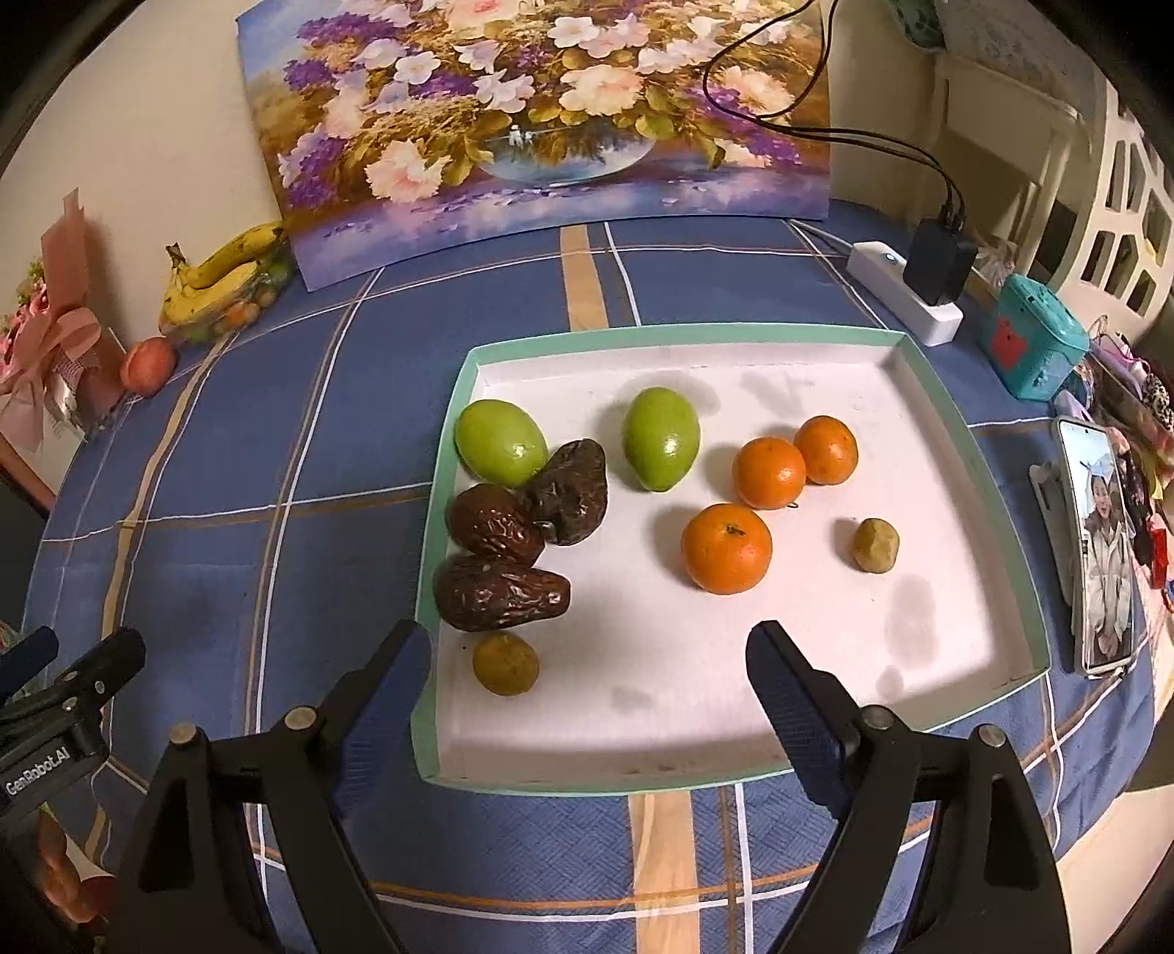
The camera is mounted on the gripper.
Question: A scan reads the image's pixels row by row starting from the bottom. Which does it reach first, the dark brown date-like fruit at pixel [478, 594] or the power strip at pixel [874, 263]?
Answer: the dark brown date-like fruit

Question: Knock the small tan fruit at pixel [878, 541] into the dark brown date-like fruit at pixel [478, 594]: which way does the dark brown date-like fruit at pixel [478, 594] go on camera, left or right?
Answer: left

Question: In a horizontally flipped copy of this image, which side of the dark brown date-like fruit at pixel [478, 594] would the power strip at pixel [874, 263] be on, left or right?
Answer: left

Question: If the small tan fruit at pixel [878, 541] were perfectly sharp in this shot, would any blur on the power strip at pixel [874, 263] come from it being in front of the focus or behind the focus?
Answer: behind the focus

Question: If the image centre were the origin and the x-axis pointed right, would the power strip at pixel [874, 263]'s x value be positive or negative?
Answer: positive

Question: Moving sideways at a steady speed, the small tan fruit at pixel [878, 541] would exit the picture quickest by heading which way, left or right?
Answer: right

